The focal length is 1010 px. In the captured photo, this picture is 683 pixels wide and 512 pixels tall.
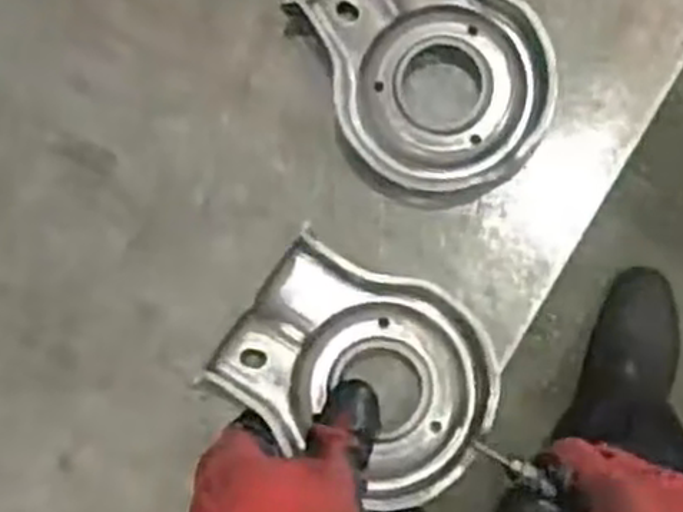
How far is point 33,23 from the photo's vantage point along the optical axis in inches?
21.12

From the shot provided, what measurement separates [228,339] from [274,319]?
0.93 inches

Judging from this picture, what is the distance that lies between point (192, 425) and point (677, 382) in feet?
2.783

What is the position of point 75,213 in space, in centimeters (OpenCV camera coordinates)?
(-13.2, -2.1, 51.7)

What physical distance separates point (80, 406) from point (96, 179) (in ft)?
0.369

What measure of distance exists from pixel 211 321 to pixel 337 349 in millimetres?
66

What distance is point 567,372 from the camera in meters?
1.204

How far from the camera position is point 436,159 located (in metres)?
0.477

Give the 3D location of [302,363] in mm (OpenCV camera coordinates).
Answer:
(-18, 50, 470)

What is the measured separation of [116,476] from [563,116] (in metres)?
0.272

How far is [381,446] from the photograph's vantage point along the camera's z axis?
454 millimetres

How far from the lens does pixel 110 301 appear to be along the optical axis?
509 mm

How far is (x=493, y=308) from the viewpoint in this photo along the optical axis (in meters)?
0.470

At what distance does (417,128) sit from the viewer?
0.480 metres

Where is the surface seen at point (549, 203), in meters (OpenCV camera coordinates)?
(0.100, -0.025, 0.477)

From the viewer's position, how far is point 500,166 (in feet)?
1.535

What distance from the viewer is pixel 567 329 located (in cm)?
121.3

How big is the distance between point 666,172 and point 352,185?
0.800m
